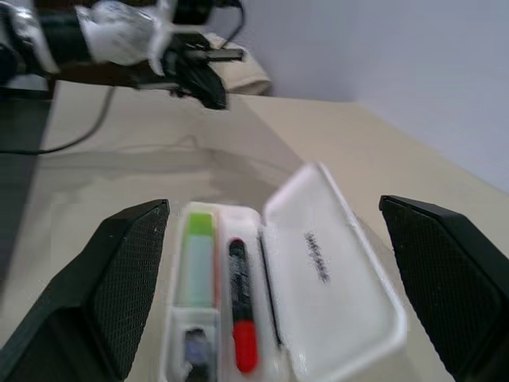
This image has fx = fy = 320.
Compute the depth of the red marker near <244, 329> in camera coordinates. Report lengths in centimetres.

22.9

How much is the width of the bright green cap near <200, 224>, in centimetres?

2.5

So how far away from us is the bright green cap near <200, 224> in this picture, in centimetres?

30.7

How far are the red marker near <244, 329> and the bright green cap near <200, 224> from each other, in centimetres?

11.3

